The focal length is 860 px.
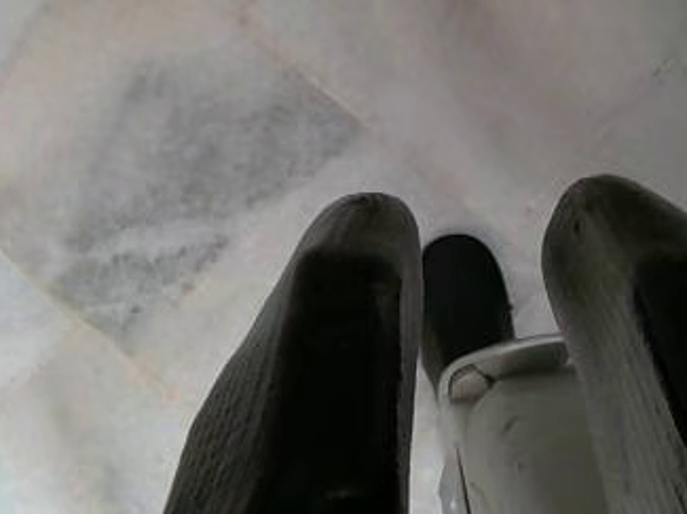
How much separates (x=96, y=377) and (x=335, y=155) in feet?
0.814

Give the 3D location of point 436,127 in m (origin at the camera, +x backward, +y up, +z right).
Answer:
(-0.653, 0.101, 0.072)

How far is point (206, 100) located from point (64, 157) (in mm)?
118

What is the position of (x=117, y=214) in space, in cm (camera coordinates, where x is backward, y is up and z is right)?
(-67.7, 3.5, -17.4)

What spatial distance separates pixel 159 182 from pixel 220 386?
0.606 m

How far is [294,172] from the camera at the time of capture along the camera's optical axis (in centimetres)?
66.3

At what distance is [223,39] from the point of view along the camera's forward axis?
0.665m

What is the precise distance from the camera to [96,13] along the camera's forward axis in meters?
0.674

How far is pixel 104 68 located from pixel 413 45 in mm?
242

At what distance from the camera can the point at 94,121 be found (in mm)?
676

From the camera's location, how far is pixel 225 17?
664 mm

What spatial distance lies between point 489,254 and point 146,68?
0.303 meters

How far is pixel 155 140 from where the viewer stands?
0.672m

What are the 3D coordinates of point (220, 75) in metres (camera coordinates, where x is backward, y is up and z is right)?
(-0.666, 0.143, -0.096)

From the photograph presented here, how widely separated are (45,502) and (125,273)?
0.593ft

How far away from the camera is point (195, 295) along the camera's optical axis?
2.209ft

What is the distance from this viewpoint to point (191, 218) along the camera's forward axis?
2.203ft

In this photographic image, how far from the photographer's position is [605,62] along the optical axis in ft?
2.107
